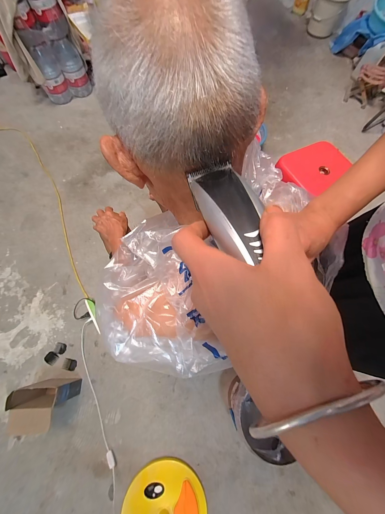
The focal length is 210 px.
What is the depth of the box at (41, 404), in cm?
80.5
